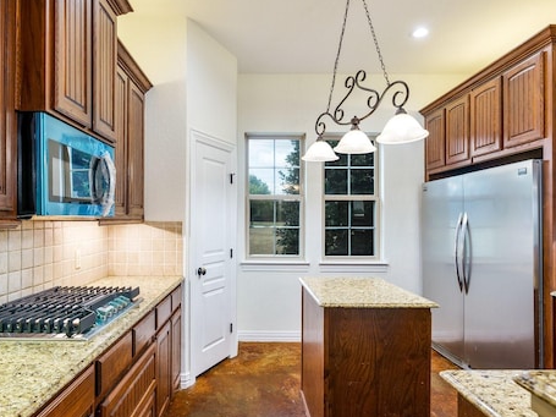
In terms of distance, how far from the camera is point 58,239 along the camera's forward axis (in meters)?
2.02

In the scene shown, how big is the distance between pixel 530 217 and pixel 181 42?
296cm

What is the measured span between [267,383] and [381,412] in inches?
49.2

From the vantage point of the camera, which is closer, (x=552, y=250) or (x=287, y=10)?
(x=552, y=250)

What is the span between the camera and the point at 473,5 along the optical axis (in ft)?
9.27

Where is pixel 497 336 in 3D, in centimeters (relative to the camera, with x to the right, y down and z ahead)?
(169, 99, 272)

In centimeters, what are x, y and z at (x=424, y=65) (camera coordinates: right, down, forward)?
(159, -157, 384)

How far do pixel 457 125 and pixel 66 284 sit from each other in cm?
363

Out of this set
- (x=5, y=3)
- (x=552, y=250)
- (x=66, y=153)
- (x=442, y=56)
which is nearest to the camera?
(x=5, y=3)

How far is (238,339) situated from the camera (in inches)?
150

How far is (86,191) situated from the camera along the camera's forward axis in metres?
1.50

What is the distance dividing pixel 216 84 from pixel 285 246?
1951 millimetres

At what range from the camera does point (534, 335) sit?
2411mm

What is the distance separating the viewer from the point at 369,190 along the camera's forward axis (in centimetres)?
413

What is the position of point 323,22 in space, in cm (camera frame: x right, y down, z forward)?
(38, -160, 296)

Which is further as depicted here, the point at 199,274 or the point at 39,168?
the point at 199,274

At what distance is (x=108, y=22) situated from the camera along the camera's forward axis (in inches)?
69.5

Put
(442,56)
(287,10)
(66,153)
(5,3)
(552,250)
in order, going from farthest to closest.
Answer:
(442,56) > (287,10) > (552,250) > (66,153) > (5,3)

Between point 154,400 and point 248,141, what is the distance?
2861mm

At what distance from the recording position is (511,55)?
8.88ft

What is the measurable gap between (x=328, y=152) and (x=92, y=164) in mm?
1482

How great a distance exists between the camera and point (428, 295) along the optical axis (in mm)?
3722

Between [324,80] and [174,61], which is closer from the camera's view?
[174,61]
